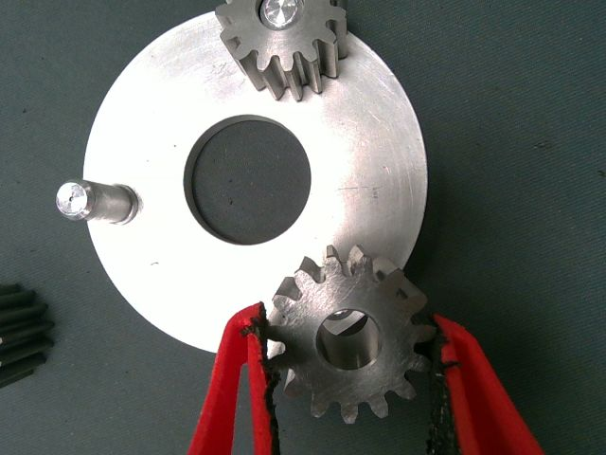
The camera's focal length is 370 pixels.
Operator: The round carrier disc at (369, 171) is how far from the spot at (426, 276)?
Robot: Approximately 4.6 centimeters.
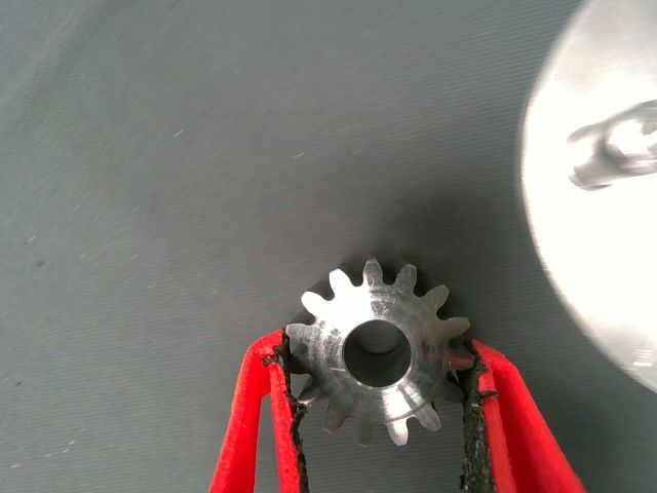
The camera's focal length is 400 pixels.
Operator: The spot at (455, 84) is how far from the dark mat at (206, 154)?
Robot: Approximately 7.3 centimeters.
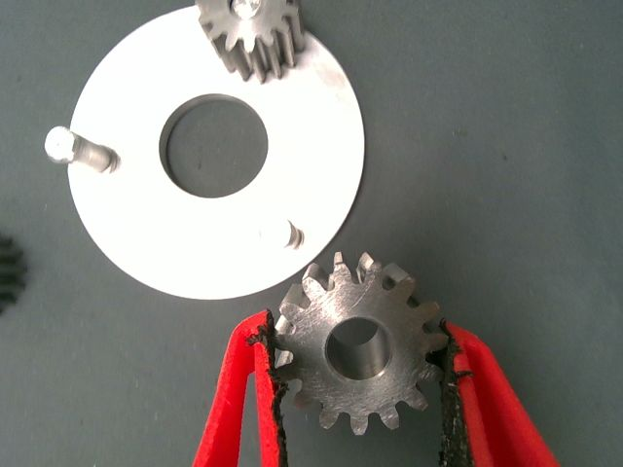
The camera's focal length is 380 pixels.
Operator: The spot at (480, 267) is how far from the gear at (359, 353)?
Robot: Approximately 9.9 centimeters.
